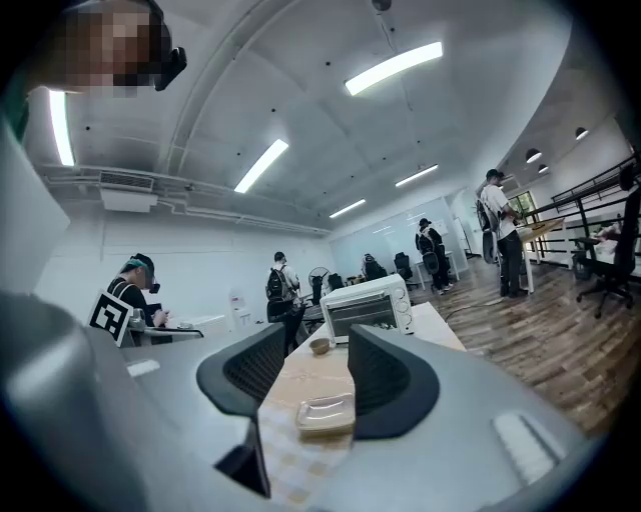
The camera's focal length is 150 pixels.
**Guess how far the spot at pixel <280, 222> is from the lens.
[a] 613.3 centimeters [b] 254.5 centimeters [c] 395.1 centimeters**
[c] 395.1 centimeters

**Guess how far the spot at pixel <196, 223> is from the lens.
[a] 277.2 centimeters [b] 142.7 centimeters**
[a] 277.2 centimeters

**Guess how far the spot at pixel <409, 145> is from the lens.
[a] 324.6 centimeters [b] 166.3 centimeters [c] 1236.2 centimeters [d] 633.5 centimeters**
[a] 324.6 centimeters

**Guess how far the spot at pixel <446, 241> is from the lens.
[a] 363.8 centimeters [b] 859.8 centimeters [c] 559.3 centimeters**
[a] 363.8 centimeters

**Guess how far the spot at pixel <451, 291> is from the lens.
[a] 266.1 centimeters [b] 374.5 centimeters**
[a] 266.1 centimeters

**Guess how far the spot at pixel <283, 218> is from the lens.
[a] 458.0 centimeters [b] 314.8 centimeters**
[a] 458.0 centimeters

